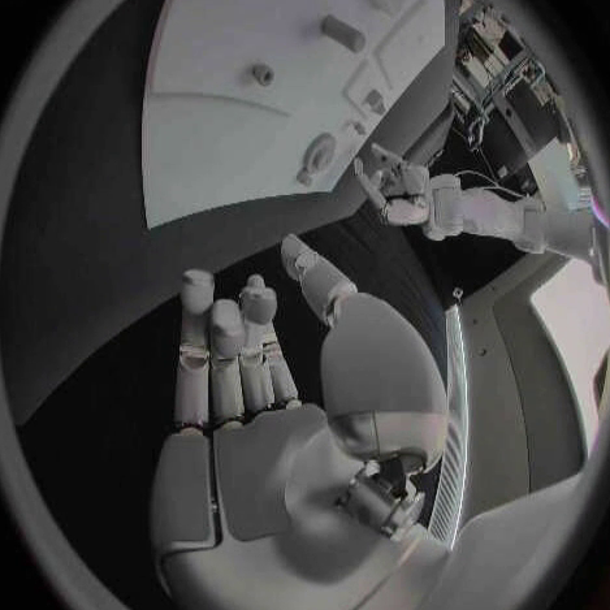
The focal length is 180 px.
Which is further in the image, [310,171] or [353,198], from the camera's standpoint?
[353,198]

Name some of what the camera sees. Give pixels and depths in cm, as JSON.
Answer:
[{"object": "disc", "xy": [316, 158], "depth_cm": 23.7}, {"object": "board", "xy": [229, 138], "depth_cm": 13.2}]

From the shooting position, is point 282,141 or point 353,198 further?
point 353,198

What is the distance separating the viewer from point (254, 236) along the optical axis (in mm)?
333

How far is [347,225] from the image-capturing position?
1.779m

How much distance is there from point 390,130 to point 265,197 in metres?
0.362

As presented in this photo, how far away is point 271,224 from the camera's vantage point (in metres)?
0.349

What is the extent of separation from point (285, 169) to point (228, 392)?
0.246 meters

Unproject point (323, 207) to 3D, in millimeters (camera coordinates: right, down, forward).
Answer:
(54, -230, 484)

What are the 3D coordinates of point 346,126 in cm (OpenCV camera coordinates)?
(7.1, -23.8, 23.0)

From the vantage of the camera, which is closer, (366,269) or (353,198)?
(353,198)

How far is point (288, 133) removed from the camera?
17.6 centimetres

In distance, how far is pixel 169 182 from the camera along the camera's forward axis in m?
0.119

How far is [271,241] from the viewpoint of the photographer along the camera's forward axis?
40.6 cm

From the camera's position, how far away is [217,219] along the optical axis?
22.3cm

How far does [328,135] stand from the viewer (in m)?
0.218

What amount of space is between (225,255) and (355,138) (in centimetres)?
31.1

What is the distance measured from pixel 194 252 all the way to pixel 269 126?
17.9cm
